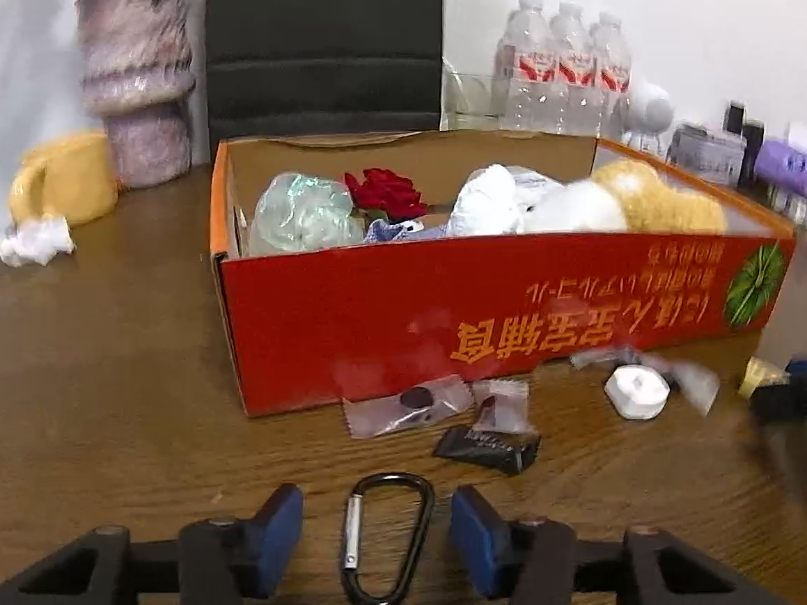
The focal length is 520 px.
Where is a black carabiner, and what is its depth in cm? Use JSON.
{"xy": [397, 478], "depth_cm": 18.2}
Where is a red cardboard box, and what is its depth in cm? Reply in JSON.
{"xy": [366, 321], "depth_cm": 19.4}
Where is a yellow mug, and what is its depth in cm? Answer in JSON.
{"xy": [65, 177], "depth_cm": 39.8}
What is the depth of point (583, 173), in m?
0.427
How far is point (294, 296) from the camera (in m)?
0.179
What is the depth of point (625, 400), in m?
0.210
